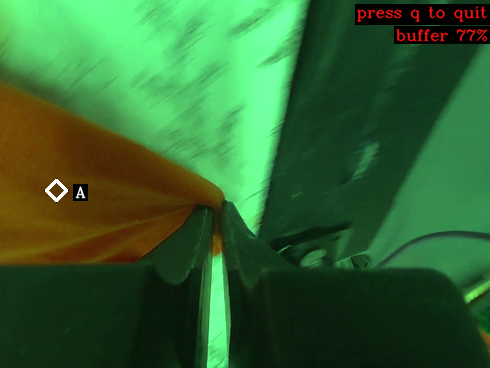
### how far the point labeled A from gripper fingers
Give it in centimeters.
6.6 cm.

